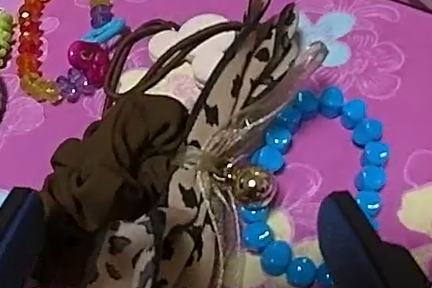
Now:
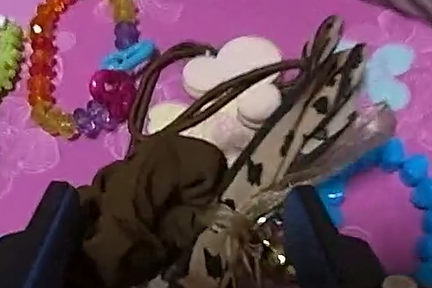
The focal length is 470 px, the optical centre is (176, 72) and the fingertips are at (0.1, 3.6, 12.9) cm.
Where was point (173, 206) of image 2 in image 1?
[147, 154]
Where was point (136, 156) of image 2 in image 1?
[109, 112]
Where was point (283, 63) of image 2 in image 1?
[226, 24]
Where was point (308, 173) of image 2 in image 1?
[255, 110]
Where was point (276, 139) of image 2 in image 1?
[226, 84]
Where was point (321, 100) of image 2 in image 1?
[262, 51]
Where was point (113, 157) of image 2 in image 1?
[91, 117]
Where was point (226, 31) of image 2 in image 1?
[189, 10]
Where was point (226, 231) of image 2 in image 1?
[196, 167]
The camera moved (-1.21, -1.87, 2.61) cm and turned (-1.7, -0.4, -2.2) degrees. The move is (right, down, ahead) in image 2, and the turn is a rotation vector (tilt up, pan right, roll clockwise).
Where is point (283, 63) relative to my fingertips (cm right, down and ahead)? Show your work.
Match in image 1: (226, 24)
Lens distortion: small
Corrected for the turn = (226, 24) rotated by (1.7, 0.4, 2.2) degrees = (232, 12)
Disparity in x = 232 - 283 = -51 px
Pixels from centre = 232 - 176 = 56 px
Depth = (focal length · move right - pixels from centre · move ahead) / disparity = (470 · (-1.21) - 56 · 2.61) / (-51) = (-568.7 - 146.16) / (-51) = -714.86 / (-51) = 14.0 cm
Right of the camera = (x - centre x) · depth / focal length = (283 - 176) · 14.0 / 470 = 3.2 cm
Down from the camera = (y - centre y) · depth / focal length = (63 - 72) · 14.0 / 470 = -0.3 cm
Offset = (right, down, depth) - fingertips = (3.2, -0.3, 14.0) - (0.1, 3.6, 12.9) = (3.1, -3.9, 1.1) cm
Between the fingers? no
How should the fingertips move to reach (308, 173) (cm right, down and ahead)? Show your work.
Match in image 1: (255, 110)
Lens distortion: small
Corrected for the turn = (255, 110) rotated by (1.7, 0.4, 2.2) degrees = (257, 99)
Disparity in y = 99 - 173 = -74 px
Pixels from centre = 99 - 72 = 27 px
Depth = (focal length · move down - pixels from centre · move ahead) / disparity = (470 · (-1.87) - 27 · 2.61) / (-74) = (-878.9 - 70.47) / (-74) = -949.37 / (-74) = 12.8 cm
Right of the camera ≈ 3.7 cm
Down from the camera ≈ 2.9 cm
Offset = (right, down, depth) - fingertips = (3.7, 2.9, 12.8) - (0.1, 3.6, 12.9) = (3.6, -0.7, -0.1) cm
Between the fingers? maybe
